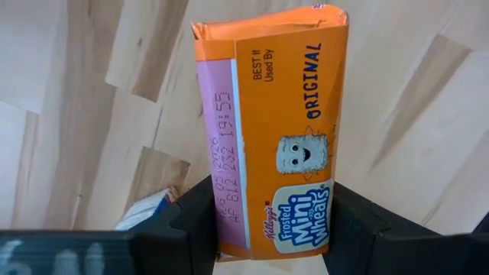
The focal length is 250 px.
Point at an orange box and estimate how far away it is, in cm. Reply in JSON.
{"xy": [270, 56], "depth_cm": 5.7}
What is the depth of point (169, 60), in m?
0.194
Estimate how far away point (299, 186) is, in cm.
6.7
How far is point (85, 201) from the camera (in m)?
0.232
